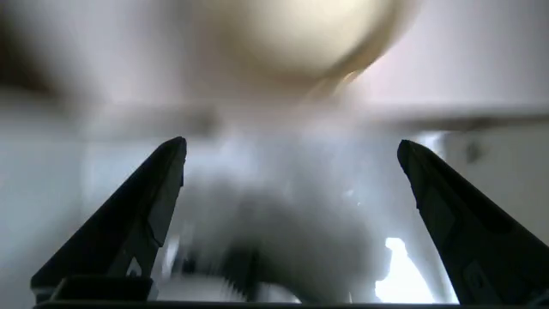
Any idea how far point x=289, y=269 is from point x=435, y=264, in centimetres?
Straight line: 32.2 centimetres.
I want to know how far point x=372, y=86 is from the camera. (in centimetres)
Maybe 22.0 centimetres.
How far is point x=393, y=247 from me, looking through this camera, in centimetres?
Approximately 62.4 centimetres.
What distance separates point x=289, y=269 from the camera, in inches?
About 26.5 inches.
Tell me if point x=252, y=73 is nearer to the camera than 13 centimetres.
no
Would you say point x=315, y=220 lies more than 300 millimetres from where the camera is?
yes
